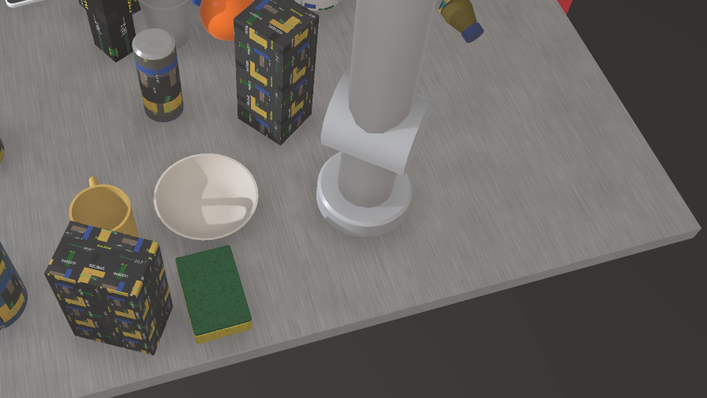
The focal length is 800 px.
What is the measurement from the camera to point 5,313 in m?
0.90

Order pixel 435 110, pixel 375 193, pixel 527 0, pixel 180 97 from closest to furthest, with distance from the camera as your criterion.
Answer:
1. pixel 375 193
2. pixel 180 97
3. pixel 435 110
4. pixel 527 0

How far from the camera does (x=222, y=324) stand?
91.8 centimetres

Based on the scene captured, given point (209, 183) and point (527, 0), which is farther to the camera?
point (527, 0)

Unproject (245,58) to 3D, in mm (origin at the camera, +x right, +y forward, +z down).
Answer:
(-136, 1003, -175)

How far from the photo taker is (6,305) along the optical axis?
0.89 meters

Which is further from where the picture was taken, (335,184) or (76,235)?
(335,184)

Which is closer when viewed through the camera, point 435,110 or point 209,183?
point 209,183

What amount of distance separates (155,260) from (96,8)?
429mm

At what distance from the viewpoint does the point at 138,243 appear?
0.82 meters

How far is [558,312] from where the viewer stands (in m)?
2.00

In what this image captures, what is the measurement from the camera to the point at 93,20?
3.651ft

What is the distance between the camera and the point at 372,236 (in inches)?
40.53

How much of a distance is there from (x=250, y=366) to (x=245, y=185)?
2.974ft

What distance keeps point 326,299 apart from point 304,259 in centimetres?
6.2

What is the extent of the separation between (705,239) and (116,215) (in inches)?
67.45

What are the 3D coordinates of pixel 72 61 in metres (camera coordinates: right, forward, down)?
(-0.400, 1.146, -0.195)

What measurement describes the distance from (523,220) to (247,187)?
36.8 centimetres

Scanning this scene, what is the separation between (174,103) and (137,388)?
378mm

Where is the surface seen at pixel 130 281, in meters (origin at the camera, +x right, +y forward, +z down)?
(-0.222, 0.799, 0.082)

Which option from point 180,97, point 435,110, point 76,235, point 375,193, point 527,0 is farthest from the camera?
point 527,0

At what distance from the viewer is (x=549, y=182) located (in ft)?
3.64

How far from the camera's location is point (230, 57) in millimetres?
1178
